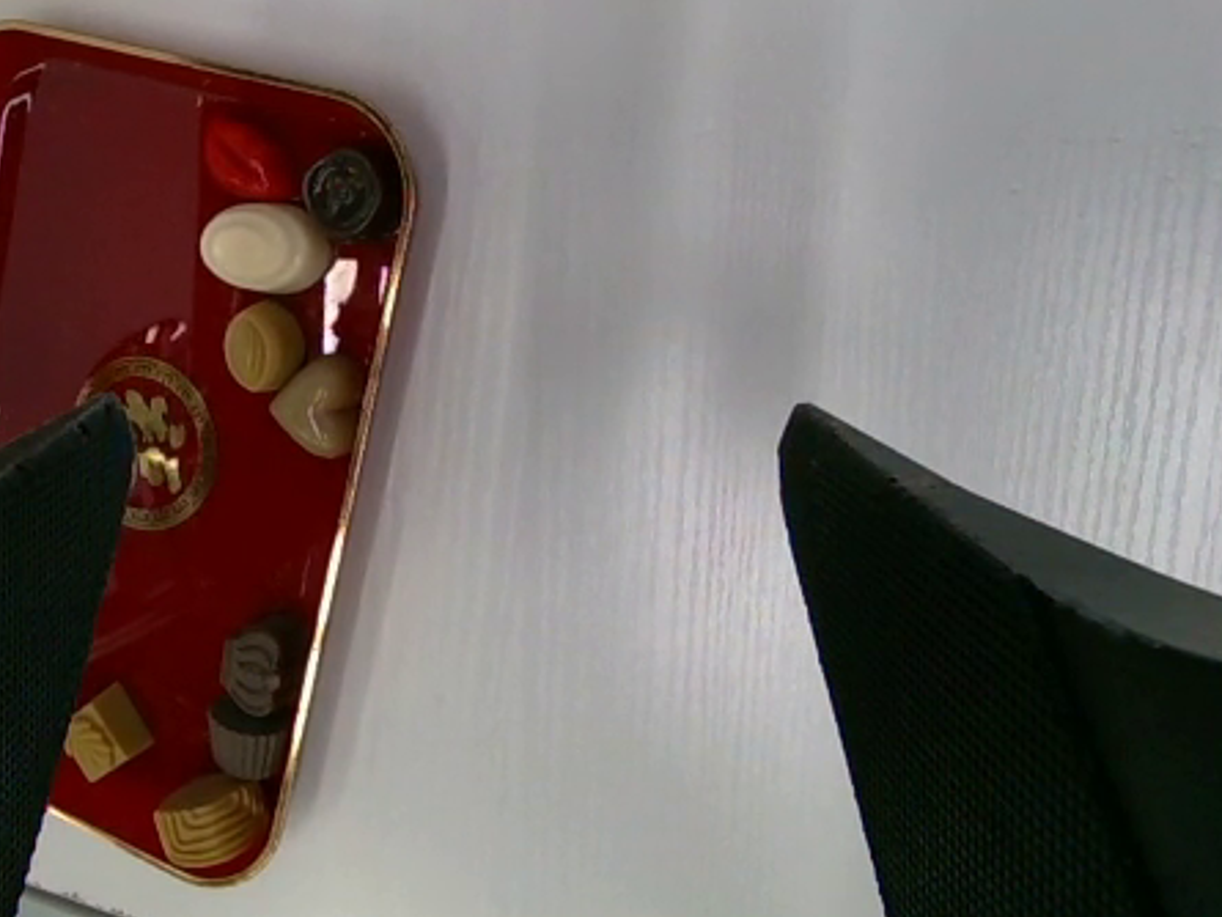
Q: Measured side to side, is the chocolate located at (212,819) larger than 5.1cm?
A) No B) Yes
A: A) No
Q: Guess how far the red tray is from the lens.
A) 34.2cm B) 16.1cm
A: A) 34.2cm
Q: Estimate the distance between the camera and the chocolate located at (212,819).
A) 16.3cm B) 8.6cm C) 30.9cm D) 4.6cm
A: C) 30.9cm
